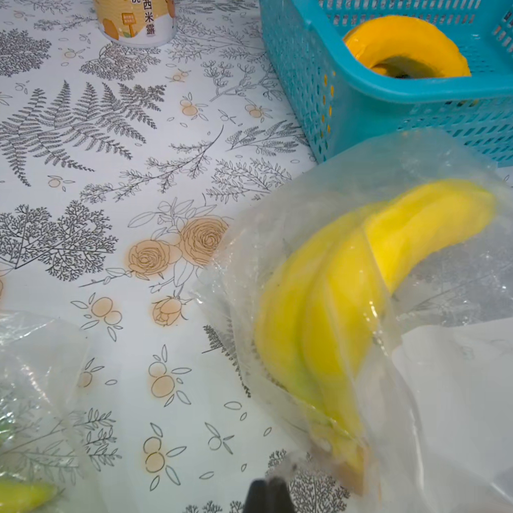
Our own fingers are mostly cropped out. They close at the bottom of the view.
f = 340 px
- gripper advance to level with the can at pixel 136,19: 12.5 inches.
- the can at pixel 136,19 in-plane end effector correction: Left: 4.4 inches, up: 6.3 inches.
